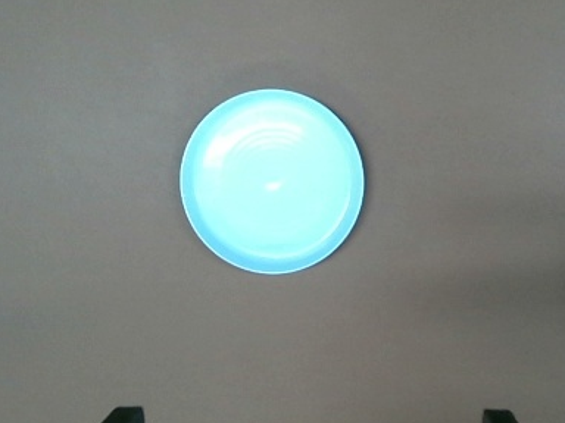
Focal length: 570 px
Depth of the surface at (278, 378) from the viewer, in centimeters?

It's 61.0 centimeters away.

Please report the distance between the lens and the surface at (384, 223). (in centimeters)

The surface at (384, 223) sits about 58.1 centimeters away.

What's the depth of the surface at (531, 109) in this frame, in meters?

Approximately 0.550 meters.

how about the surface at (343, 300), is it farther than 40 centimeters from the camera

yes

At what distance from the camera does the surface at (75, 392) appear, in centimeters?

The camera is 64.6 centimeters from the surface at (75, 392).

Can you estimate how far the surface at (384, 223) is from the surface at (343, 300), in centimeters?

Approximately 9.1 centimeters.

